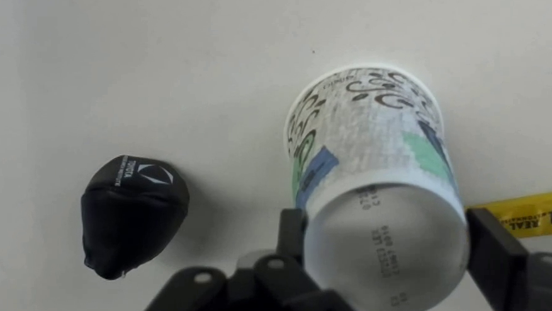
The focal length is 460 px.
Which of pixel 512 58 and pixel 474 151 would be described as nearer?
pixel 512 58

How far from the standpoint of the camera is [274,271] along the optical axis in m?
0.119

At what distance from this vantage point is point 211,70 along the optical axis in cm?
25.5

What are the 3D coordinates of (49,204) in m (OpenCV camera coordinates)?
(-0.144, 0.032, 0.301)

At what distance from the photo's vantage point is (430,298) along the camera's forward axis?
162 millimetres

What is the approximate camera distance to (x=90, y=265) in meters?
0.249

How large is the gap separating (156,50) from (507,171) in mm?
208

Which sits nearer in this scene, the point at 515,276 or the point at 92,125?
the point at 515,276

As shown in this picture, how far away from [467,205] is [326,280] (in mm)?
145

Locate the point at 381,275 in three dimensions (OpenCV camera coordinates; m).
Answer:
(0.038, 0.043, 0.161)

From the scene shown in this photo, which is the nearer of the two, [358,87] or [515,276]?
[515,276]

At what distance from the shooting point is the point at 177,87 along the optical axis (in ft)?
0.856

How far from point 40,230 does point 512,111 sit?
0.982 ft

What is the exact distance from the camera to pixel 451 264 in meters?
0.156

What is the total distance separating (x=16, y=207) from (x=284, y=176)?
17.5 cm

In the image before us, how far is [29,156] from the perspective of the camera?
28.8 cm

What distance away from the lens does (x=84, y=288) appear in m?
0.328

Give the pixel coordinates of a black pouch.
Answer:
[135, 214]
